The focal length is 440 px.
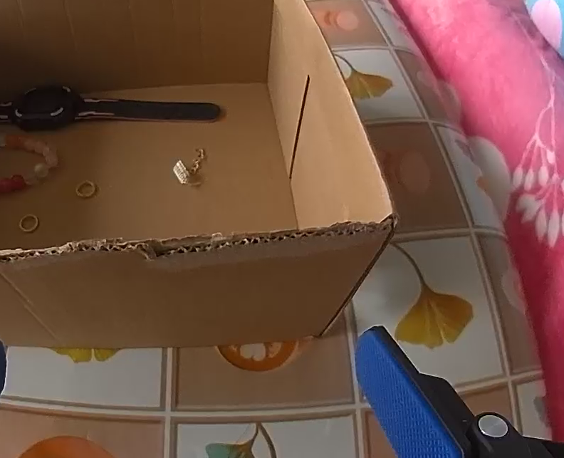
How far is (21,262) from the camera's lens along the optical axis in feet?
0.398

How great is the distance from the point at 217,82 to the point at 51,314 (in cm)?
23.0

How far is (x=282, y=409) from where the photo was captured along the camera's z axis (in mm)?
207

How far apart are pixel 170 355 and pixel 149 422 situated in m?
0.038

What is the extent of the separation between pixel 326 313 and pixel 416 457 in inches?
4.64

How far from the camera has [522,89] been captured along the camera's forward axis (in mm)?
348

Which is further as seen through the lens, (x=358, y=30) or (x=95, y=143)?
(x=358, y=30)

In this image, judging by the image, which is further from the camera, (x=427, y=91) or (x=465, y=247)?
(x=427, y=91)

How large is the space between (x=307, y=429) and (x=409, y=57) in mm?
323

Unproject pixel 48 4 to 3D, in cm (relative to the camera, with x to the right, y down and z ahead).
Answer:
(-15.4, -15.7, 24.2)

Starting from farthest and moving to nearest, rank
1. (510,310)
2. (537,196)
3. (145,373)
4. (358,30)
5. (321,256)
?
1. (358,30)
2. (537,196)
3. (510,310)
4. (145,373)
5. (321,256)

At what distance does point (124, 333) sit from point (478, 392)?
7.54 inches

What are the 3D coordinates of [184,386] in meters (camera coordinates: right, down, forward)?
(-0.046, 0.079, 0.206)

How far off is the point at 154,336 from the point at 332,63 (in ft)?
0.488

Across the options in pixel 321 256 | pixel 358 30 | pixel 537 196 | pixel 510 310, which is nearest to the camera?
pixel 321 256

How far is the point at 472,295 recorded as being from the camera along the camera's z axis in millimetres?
249

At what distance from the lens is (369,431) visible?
20.6 centimetres

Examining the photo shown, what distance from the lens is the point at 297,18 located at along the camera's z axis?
22.5 cm

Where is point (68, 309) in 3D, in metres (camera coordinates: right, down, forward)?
(-0.083, 0.033, 0.156)

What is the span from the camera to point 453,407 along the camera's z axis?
0.266 ft

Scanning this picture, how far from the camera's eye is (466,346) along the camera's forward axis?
23.1cm

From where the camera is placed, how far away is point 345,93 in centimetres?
17.1

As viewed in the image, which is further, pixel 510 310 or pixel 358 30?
pixel 358 30
